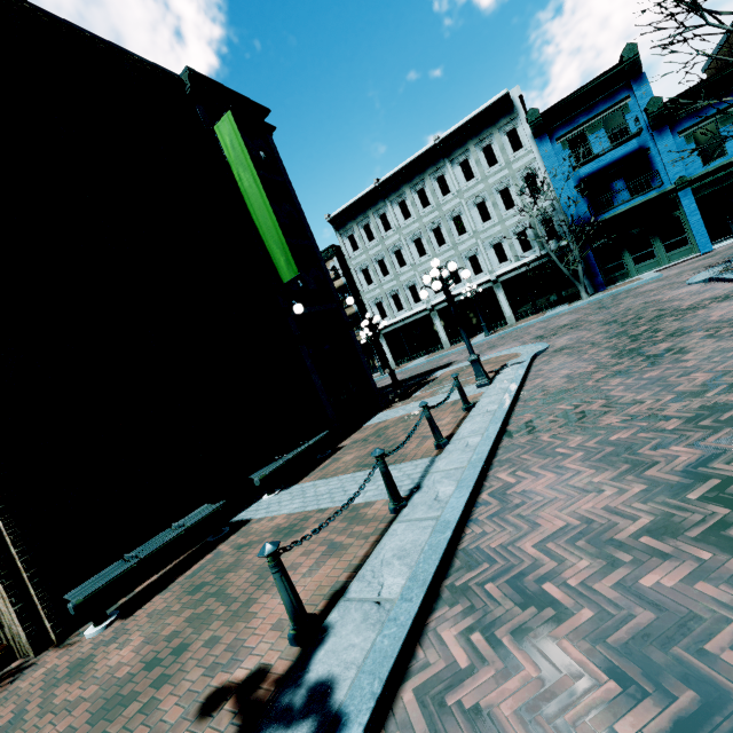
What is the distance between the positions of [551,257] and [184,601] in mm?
25571

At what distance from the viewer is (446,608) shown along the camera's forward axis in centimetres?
305

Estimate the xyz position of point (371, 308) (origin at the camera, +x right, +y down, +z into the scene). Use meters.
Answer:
(0.43, -4.85, 30.75)

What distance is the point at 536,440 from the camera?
555 cm

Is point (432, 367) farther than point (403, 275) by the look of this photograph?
No

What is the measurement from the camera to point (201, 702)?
118 inches

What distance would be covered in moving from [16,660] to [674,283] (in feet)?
70.1

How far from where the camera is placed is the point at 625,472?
12.7ft

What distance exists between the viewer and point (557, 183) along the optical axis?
72.5 ft

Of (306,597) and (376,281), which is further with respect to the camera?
(376,281)

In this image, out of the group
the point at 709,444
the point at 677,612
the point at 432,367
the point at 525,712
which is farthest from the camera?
the point at 432,367

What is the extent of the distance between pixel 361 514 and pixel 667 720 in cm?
379

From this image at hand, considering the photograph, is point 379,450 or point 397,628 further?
point 379,450

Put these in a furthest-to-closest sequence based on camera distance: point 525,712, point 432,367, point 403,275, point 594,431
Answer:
point 403,275 > point 432,367 > point 594,431 > point 525,712

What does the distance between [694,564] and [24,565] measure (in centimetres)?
770

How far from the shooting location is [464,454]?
5.80m

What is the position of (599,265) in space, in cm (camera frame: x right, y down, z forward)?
(1410, -613, 2217)

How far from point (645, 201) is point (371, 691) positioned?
2605 cm

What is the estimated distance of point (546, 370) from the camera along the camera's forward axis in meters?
9.43

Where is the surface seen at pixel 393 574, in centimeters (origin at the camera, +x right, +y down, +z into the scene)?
(26, 201, 355)

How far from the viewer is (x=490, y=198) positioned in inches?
962

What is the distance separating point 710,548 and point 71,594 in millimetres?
7279

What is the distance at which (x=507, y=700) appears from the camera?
2168 millimetres
